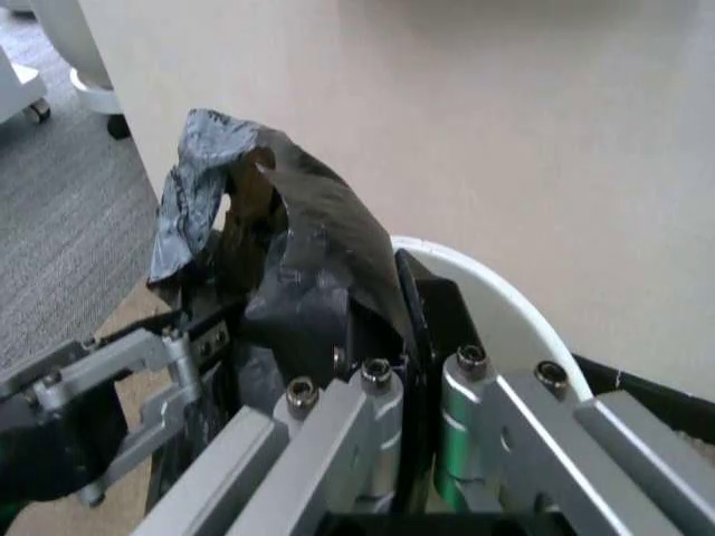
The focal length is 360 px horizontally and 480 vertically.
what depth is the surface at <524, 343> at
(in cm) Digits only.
25.9
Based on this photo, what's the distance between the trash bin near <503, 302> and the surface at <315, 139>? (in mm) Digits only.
292
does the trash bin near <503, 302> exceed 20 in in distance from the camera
No
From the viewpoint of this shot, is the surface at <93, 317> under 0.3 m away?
No
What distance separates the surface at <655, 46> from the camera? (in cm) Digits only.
28.1
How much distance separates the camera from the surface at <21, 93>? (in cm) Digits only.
94.8
